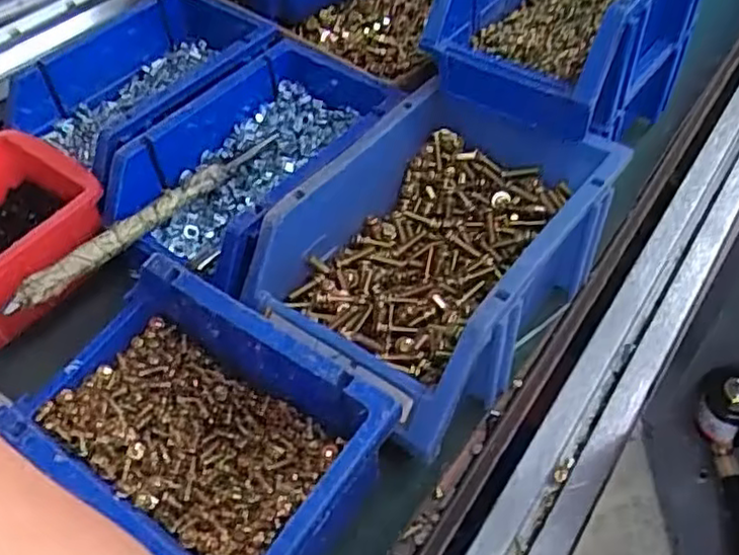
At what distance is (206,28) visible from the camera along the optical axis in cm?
48.8

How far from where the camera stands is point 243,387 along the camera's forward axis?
34.5 cm

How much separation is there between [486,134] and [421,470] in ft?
0.604

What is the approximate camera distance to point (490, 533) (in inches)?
13.37

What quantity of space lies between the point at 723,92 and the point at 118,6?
0.454 m

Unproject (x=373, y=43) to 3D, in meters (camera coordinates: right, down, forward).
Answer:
(0.002, -0.159, 0.480)

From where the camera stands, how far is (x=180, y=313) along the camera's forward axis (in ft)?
1.164

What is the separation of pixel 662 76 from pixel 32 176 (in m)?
0.388

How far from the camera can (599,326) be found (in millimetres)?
410

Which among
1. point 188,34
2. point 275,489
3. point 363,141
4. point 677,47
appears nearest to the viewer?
point 275,489

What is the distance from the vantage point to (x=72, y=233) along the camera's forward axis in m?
0.389

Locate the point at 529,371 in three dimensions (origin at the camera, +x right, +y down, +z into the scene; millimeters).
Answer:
(84, 49, 373)

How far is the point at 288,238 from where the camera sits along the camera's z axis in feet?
1.150

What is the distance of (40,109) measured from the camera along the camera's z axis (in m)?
0.467

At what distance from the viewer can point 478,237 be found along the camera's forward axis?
39.4 centimetres

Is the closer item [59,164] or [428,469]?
[428,469]

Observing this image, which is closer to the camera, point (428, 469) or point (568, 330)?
point (428, 469)

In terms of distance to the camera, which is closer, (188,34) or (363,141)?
(363,141)

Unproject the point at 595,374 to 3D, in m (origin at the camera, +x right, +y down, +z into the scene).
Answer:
(0.126, 0.054, 0.396)

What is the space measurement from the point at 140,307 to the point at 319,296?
0.091m

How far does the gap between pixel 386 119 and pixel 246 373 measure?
0.154 m

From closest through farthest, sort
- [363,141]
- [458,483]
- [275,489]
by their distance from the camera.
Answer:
[275,489] < [458,483] < [363,141]

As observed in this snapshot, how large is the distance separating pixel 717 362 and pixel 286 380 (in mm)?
198
